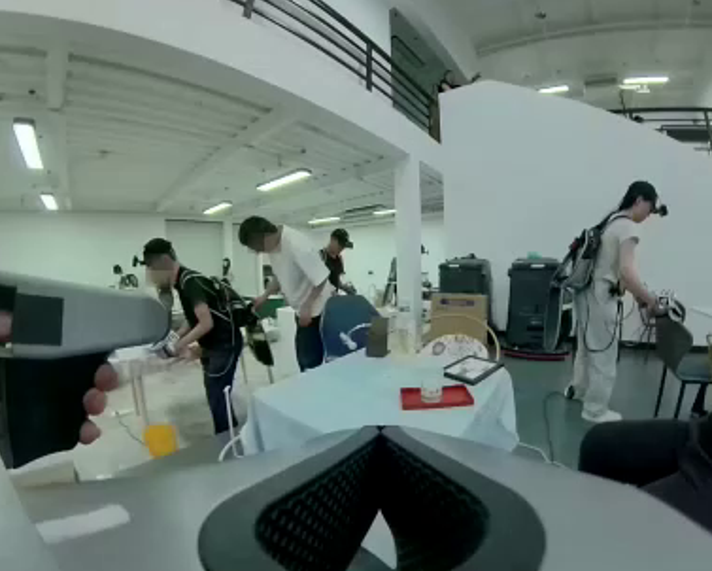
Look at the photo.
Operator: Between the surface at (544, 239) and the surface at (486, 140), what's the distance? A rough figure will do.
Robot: 5 feet
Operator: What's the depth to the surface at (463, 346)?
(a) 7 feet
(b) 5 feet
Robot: b
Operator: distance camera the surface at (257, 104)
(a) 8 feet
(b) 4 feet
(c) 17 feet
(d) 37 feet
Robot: a
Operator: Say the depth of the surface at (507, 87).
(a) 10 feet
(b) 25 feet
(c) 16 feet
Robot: a
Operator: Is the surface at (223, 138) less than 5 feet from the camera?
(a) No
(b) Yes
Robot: a
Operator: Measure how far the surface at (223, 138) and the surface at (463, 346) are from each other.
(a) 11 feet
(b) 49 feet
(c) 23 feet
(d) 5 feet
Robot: a
